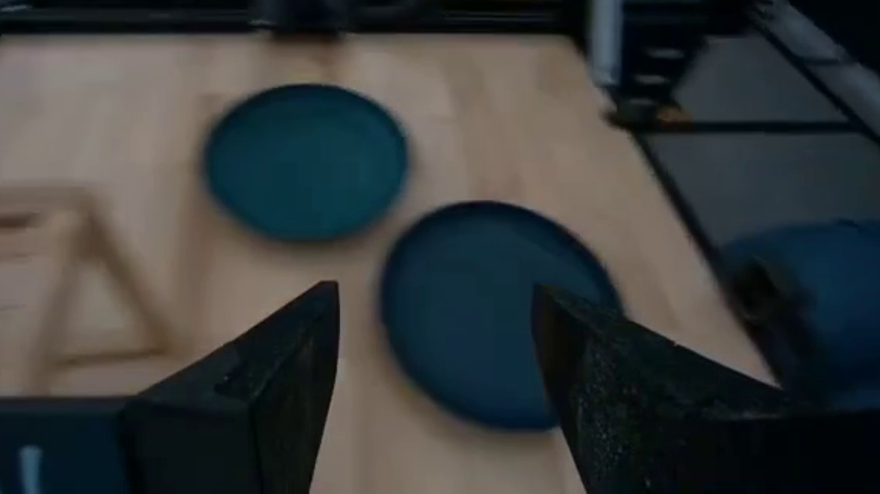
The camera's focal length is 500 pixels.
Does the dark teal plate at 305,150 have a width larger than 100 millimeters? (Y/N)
Y
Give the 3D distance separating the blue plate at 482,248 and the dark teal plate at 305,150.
20.0 centimeters
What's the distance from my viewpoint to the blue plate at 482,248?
43.9 centimeters
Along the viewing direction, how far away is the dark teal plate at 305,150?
49.6 centimeters
